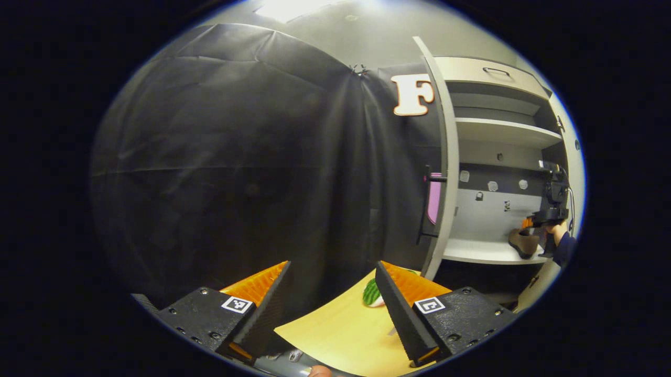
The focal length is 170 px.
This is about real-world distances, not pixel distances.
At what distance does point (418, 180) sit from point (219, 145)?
2.915ft

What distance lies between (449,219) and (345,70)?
1.066m

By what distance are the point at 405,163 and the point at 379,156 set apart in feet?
0.537

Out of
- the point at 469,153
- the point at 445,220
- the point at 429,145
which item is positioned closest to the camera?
the point at 445,220

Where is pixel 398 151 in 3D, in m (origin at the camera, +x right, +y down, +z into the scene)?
(0.350, -0.246, 0.860)

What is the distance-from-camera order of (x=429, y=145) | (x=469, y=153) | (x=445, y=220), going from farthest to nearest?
(x=429, y=145), (x=469, y=153), (x=445, y=220)

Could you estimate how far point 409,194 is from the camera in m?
0.855

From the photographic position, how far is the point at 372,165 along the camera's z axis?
0.955 metres

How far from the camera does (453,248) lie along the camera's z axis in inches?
17.36

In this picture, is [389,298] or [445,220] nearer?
[389,298]

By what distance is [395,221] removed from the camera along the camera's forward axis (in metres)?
0.917

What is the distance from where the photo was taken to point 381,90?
0.853 m

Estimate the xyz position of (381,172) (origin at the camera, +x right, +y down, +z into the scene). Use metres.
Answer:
(0.268, -0.119, 0.936)

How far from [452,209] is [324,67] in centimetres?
89.2

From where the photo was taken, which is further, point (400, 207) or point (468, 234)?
point (400, 207)

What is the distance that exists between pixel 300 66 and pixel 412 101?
615 mm

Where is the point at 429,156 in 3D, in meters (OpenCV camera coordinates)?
(0.490, -0.202, 0.753)

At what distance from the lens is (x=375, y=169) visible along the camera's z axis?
950 mm

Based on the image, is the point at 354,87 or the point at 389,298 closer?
the point at 389,298

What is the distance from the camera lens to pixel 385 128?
2.901ft

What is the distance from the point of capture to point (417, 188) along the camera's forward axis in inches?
32.42

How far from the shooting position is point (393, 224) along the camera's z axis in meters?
0.927

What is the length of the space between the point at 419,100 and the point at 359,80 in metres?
0.472
